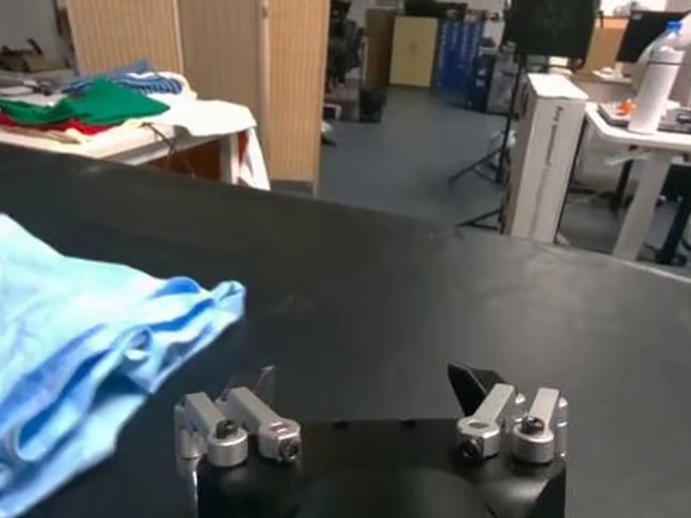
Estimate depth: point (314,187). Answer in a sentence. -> Along the camera's viewing axis, point (314,187) is 292 cm out.
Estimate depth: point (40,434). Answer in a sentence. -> Along the camera's viewing axis, point (40,434) is 25 cm out.
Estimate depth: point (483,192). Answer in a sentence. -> Along the camera's viewing axis, point (483,192) is 318 cm out.
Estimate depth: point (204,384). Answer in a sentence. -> Along the camera's viewing axis, point (204,384) is 33 cm out.
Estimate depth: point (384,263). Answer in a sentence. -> Along the camera's viewing axis, point (384,263) is 50 cm out.
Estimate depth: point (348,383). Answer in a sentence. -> Along the camera's viewing axis, point (348,383) is 34 cm out.
